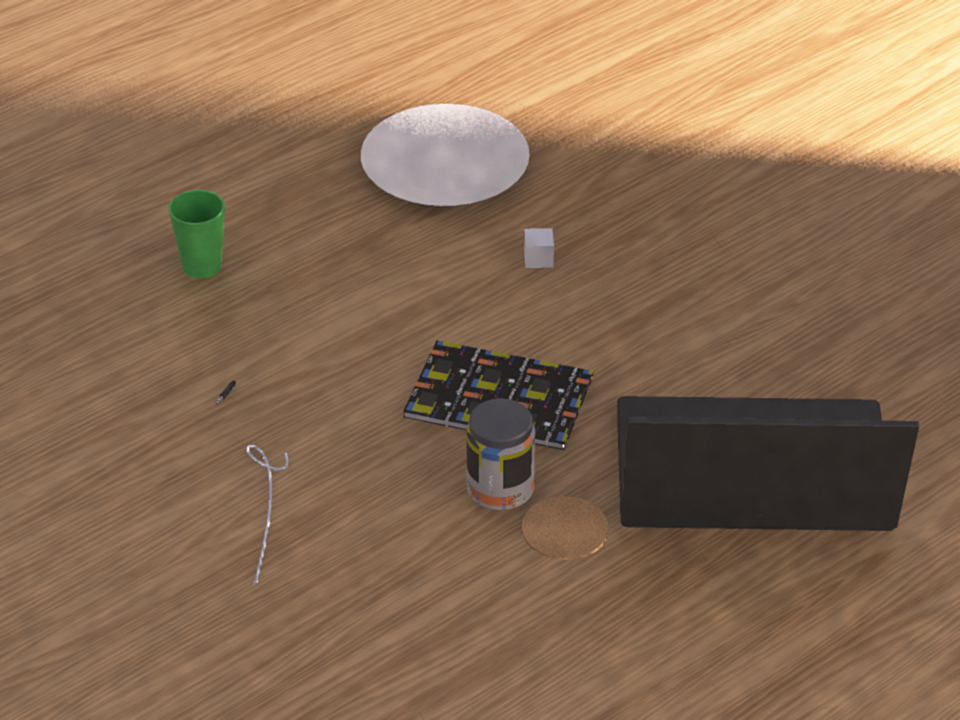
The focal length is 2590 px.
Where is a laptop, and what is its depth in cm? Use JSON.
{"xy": [761, 463], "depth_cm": 286.2}
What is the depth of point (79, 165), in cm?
347.8
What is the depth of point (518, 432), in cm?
292.1
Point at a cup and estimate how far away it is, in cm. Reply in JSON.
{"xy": [198, 231], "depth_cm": 323.8}
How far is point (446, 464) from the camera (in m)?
3.04
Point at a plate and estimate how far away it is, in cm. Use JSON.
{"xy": [445, 154], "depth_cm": 349.0}
